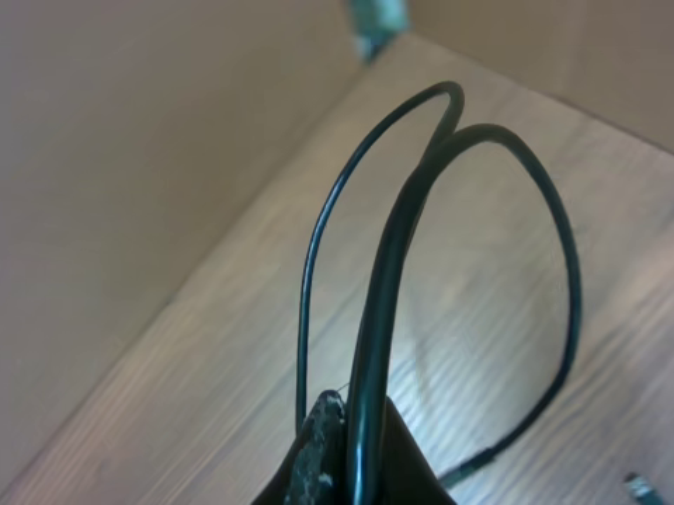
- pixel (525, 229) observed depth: 17 in
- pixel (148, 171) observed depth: 17 in
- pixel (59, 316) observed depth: 17 in
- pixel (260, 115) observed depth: 19 in
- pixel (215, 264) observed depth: 21 in
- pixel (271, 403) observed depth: 18 in
